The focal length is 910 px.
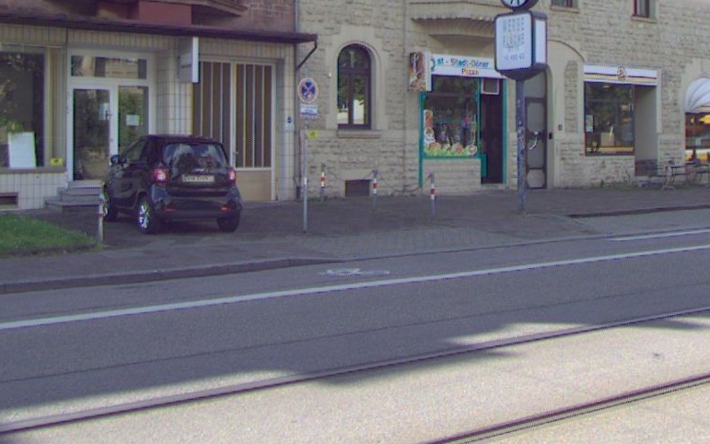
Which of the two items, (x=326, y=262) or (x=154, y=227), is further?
(x=154, y=227)

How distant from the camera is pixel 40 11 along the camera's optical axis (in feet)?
52.7

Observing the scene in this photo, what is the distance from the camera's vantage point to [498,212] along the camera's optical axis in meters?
18.5

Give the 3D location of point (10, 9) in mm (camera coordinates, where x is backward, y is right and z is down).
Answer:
(-15757, -6245, -3674)

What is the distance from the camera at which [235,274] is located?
10663 millimetres

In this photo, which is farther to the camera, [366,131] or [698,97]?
[698,97]

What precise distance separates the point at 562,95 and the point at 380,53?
690 centimetres

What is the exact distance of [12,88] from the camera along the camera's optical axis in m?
22.2

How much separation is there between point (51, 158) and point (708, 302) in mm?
12802

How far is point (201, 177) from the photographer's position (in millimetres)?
14571

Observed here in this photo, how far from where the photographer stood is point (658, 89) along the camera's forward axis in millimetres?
29639

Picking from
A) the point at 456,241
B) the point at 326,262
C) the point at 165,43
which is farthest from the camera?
the point at 165,43

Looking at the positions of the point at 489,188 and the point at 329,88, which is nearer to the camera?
the point at 329,88

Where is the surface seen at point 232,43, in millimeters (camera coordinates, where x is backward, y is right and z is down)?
(-19692, -2717, -3777)

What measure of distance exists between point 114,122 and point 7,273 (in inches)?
452

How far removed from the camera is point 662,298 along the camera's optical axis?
8.79 meters

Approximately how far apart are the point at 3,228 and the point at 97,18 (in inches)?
250

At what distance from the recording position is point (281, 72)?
20.6 m

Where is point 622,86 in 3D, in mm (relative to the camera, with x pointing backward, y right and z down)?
(-30046, 8698, -4305)

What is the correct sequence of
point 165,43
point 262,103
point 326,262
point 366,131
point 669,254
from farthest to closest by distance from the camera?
point 366,131 > point 262,103 > point 165,43 > point 669,254 > point 326,262

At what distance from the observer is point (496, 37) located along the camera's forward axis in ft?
63.4

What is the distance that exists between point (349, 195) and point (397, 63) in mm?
4071

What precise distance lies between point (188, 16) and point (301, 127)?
3.72 m
